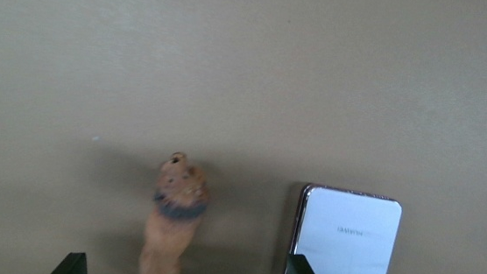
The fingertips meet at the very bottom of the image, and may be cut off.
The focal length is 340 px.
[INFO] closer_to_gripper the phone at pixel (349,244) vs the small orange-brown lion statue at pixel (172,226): the small orange-brown lion statue
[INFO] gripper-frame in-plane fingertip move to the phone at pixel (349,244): 11.3 cm to the right, 2.7 cm down
